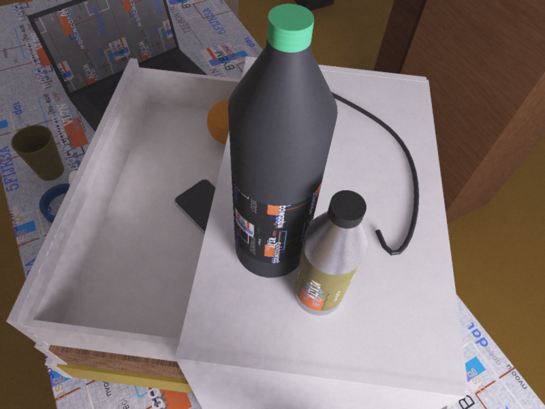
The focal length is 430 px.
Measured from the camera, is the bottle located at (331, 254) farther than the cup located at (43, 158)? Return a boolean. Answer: False
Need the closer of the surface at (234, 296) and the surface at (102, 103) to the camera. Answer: Closer: the surface at (234, 296)
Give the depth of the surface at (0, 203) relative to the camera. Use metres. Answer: About 2.023 m from the camera.
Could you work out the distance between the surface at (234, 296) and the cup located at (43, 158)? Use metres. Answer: Just about 0.646 m.
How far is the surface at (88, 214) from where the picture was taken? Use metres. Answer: 0.615 m from the camera.
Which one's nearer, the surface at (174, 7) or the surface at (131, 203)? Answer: The surface at (131, 203) is the nearer one.
